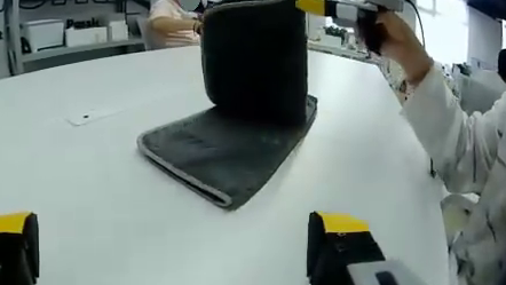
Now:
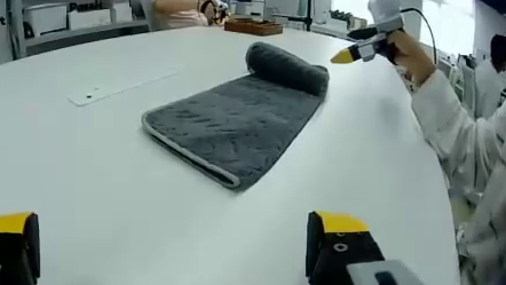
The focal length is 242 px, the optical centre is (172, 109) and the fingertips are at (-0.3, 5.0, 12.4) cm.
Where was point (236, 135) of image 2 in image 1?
[228, 157]
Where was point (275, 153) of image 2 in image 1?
[266, 174]
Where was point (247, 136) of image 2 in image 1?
[240, 158]
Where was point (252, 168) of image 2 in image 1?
[244, 188]
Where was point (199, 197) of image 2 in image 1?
[193, 216]
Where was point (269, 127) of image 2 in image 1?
[261, 149]
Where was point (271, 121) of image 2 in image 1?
[263, 143]
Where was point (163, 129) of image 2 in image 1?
[157, 150]
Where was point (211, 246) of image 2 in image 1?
[205, 262]
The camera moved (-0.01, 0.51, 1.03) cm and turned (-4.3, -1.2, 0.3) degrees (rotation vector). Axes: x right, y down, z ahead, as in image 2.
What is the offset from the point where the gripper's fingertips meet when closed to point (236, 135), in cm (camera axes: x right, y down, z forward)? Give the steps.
Same point in image 1: (228, 157)
Lens distortion: small
Corrected for the turn = (228, 157) rotated by (4.3, 1.2, -0.3) degrees = (233, 138)
Parallax in x = 233 − 236 = -3 px, too small to triangulate
Depth by eye ≈ 28.7 cm
Right of the camera ≈ 7.8 cm
Down from the camera ≈ 3.2 cm
Offset = (right, down, depth) − fingertips = (7.8, 3.2, 28.7) − (-0.3, 5.0, 12.4) = (8.1, -1.8, 16.3) cm
Would closing now pinch that exact spot? no
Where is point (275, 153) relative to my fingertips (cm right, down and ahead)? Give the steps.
Same point in image 1: (266, 174)
Lens distortion: small
Corrected for the turn = (266, 174) rotated by (4.3, 1.2, -0.3) degrees = (271, 155)
Parallax in x = 271 − 275 = -4 px, too small to triangulate
Depth by eye ≈ 25.4 cm
Right of the camera ≈ 11.7 cm
Down from the camera ≈ 5.1 cm
Offset = (right, down, depth) − fingertips = (11.7, 5.1, 25.4) − (-0.3, 5.0, 12.4) = (12.0, 0.1, 13.0) cm
Would closing now pinch that exact spot? no
